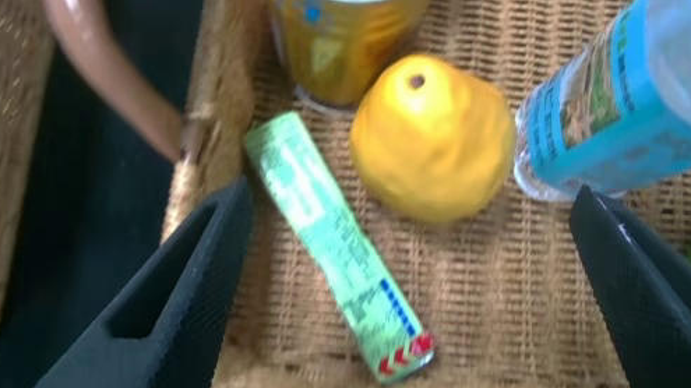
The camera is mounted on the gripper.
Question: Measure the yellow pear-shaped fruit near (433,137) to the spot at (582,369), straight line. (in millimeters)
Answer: Roughly 145 millimetres

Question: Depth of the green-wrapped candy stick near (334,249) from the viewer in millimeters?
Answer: Roughly 199 millimetres

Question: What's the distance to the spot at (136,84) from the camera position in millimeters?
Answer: Roughly 142 millimetres

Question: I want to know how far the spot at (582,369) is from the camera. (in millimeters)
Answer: Roughly 212 millimetres

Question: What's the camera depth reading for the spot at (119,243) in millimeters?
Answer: Roughly 225 millimetres

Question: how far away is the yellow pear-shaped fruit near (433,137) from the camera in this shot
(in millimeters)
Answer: Roughly 166 millimetres

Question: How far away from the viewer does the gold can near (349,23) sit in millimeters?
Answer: Roughly 160 millimetres

